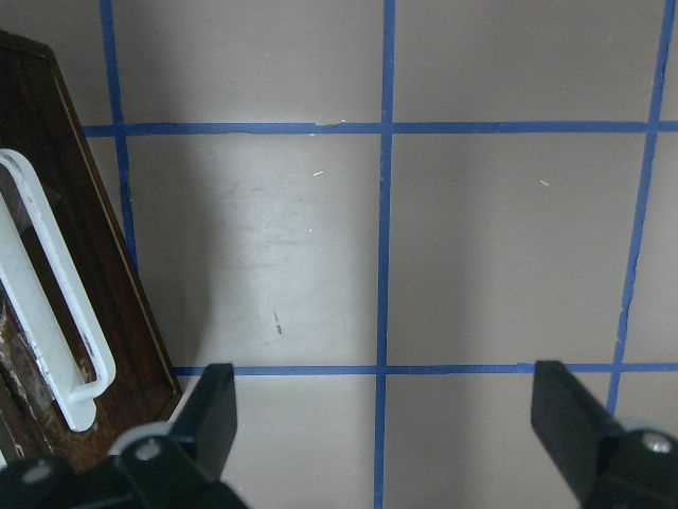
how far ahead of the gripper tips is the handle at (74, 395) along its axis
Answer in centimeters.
14.2 centimeters
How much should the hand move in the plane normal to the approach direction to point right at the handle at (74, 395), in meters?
left 0.191 meters, then down 0.085 meters
